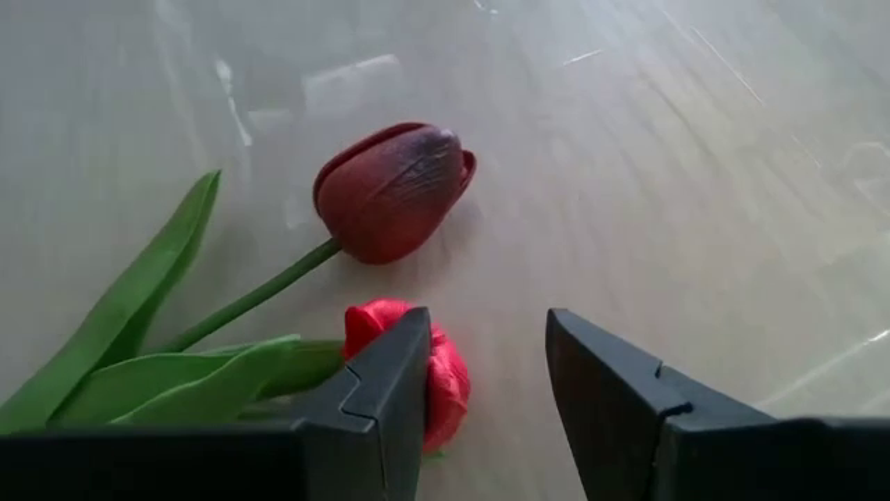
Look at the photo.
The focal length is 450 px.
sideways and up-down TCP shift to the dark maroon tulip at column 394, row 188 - 3 cm left; 3 cm up.
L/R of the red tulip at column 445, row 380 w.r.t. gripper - Left.
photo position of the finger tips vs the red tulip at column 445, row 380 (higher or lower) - Higher.
